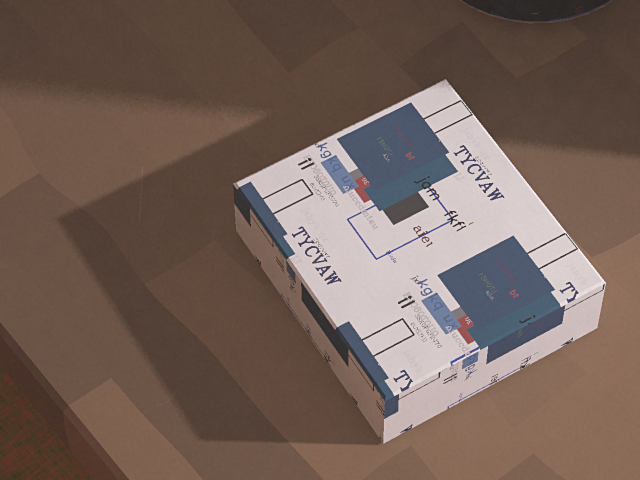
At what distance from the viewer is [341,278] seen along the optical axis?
62.5 centimetres

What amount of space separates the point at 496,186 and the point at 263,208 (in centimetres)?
6.7

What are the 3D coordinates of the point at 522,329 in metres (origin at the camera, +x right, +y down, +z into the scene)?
(0.056, 0.025, 0.618)

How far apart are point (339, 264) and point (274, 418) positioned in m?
0.048

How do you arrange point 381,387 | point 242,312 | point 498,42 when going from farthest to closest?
1. point 498,42
2. point 242,312
3. point 381,387

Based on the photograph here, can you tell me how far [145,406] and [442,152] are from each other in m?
0.113

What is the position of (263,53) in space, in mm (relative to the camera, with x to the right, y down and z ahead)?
(-18, -59, 701)

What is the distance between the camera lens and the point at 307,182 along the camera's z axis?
643 millimetres

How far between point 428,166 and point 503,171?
0.022 m

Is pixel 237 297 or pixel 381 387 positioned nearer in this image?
pixel 381 387

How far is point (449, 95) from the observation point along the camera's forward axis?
2.163 feet

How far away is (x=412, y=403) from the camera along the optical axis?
616 mm

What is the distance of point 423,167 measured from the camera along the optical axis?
2.117 ft

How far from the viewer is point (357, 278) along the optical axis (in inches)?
24.61

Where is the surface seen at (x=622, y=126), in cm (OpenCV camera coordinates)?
(9.3, -3.5, 68.5)

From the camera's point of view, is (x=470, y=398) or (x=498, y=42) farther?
(x=498, y=42)

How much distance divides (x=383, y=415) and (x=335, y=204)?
0.214ft

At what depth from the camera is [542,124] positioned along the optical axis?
2.250ft

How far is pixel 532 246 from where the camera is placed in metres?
0.630

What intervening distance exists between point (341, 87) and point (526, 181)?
6.6 cm

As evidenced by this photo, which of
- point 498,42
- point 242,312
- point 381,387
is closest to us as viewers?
point 381,387

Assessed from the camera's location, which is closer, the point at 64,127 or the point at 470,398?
the point at 470,398

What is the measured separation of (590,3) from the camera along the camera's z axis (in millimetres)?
700
